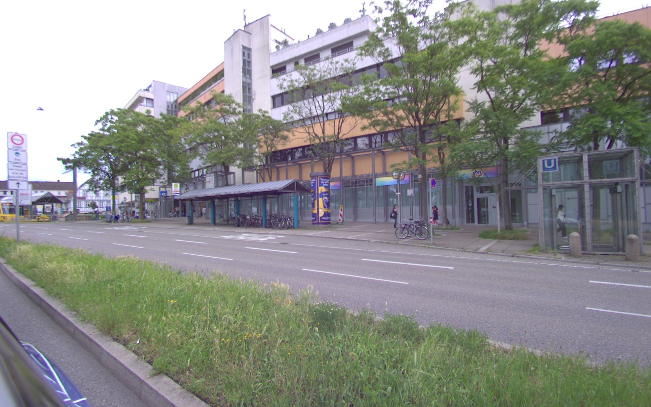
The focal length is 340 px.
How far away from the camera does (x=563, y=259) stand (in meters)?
11.0

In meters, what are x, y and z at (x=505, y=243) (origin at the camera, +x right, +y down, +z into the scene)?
(8.51, 1.84, 15.55)

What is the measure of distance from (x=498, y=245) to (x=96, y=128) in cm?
4062

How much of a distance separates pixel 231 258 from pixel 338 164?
80.4ft

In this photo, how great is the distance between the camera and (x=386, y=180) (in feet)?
95.7

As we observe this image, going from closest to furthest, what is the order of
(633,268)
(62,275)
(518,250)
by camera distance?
1. (62,275)
2. (633,268)
3. (518,250)

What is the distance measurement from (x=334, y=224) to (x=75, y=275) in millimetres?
23753

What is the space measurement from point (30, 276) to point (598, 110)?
69.6 ft

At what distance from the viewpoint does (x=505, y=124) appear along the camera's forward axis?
16223mm

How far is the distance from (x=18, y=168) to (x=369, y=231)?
18.2 metres

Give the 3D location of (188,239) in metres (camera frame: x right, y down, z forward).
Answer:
(-7.80, 2.13, 19.97)

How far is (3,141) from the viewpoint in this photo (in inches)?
460

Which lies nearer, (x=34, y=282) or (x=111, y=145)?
(x=34, y=282)

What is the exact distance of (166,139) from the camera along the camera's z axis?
126 ft

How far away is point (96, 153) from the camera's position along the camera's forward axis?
114ft

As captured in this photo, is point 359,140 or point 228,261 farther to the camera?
point 359,140

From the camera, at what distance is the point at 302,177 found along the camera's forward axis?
37.4m

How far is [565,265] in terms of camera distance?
1027 centimetres

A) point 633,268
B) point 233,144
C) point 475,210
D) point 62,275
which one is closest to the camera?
point 62,275

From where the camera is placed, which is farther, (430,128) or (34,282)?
(430,128)

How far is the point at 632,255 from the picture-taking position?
10416mm

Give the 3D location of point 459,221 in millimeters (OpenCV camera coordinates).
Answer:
(11462, 1580, 27960)

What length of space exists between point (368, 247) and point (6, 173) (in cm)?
1410
